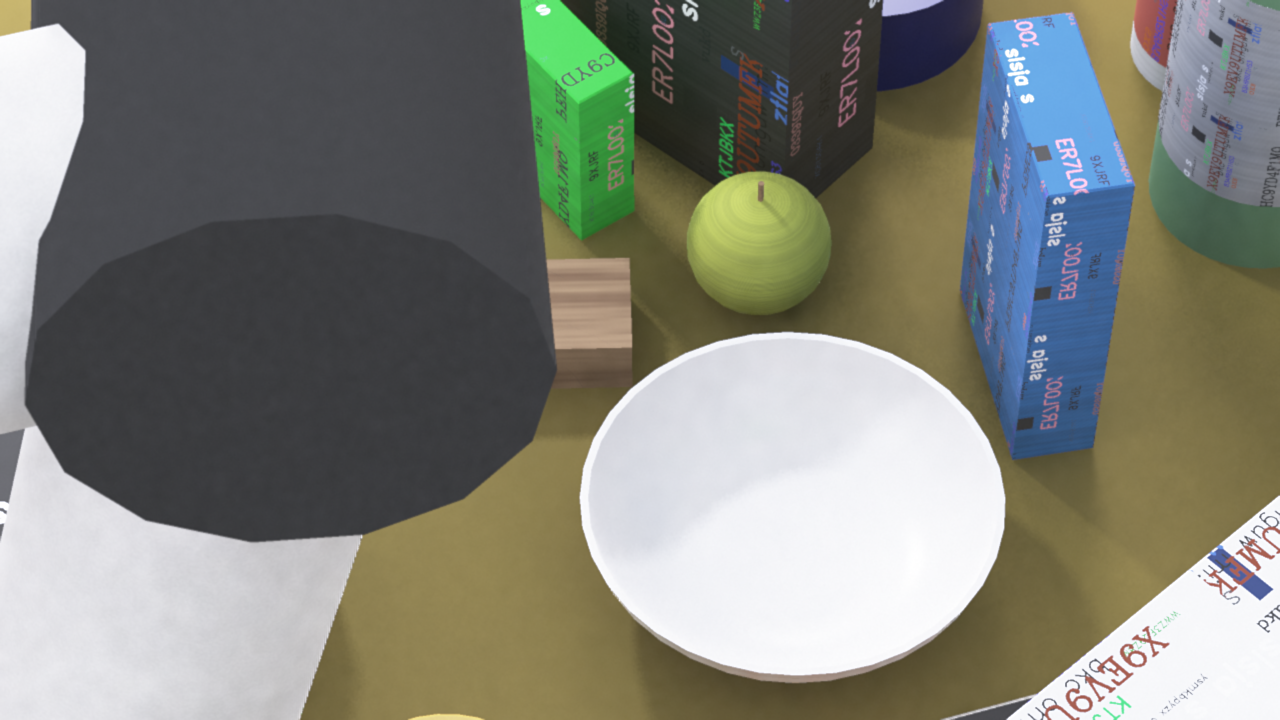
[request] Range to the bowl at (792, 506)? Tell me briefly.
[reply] The depth at the bowl at (792, 506) is 4.8 ft.
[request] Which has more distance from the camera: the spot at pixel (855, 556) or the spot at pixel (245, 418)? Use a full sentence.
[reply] Of the spot at pixel (245, 418) and the spot at pixel (855, 556), the camera is farther from the spot at pixel (855, 556).
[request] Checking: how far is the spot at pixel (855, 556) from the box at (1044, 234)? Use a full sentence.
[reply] Taking depth into account, the spot at pixel (855, 556) and the box at (1044, 234) are 0.5 ft apart.
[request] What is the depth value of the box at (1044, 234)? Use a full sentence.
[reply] Judging by eye, the box at (1044, 234) is 4.5 ft from the camera.
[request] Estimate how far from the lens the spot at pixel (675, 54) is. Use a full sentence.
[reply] The z-distance from the camera to the spot at pixel (675, 54) is 5.1 ft.
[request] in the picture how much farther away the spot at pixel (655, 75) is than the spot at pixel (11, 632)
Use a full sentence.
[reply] Depth-wise, the spot at pixel (655, 75) exceeds the spot at pixel (11, 632) by 2.3 ft.
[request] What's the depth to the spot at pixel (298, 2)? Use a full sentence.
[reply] In this image, the depth of the spot at pixel (298, 2) is roughly 2.4 ft.
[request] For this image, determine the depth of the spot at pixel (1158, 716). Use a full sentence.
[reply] Along the camera's viewing axis, the spot at pixel (1158, 716) is 3.5 ft out.
